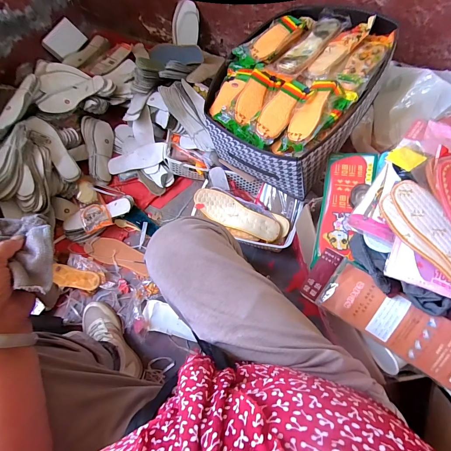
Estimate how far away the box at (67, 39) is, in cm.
110.7
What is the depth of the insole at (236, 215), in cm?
79.4
